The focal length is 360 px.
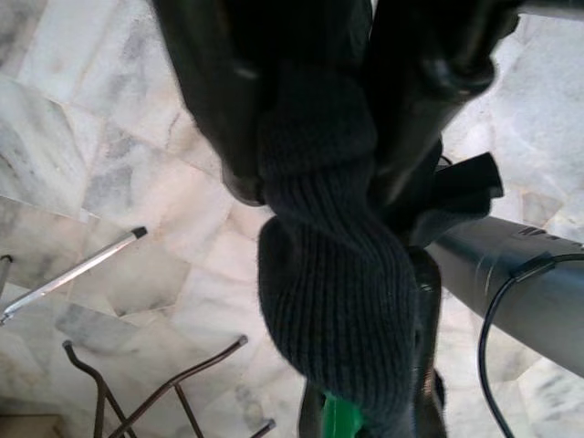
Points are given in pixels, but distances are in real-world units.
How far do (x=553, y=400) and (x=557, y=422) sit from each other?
0.285 feet

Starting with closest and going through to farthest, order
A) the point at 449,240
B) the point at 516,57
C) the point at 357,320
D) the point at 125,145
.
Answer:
the point at 357,320
the point at 449,240
the point at 516,57
the point at 125,145

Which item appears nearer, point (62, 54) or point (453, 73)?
point (453, 73)

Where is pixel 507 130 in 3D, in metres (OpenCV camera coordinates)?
(0.472, -0.209, 0.787)

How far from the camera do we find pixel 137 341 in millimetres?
1142

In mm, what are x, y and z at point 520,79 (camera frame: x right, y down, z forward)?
(470, -299, 738)

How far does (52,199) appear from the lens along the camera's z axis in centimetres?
94.0

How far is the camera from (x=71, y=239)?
0.99 meters

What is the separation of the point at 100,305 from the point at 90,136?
51.2cm

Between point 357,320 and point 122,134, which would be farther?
point 122,134

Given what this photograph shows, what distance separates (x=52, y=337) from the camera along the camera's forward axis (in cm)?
116.1

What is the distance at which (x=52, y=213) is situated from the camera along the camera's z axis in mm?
957

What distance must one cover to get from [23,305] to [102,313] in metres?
0.32

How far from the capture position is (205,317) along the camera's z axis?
42.51 inches

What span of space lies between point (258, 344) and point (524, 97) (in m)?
0.95

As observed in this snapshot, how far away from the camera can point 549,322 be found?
23.1 centimetres

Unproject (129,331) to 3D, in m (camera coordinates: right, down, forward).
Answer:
(-0.505, 0.330, 1.124)

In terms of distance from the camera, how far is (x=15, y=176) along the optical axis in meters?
0.92

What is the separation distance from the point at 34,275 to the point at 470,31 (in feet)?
4.15

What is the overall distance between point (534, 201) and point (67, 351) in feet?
4.49

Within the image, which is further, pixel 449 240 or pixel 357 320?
pixel 449 240

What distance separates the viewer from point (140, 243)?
97.8cm

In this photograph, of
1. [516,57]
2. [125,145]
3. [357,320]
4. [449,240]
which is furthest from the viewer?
[125,145]
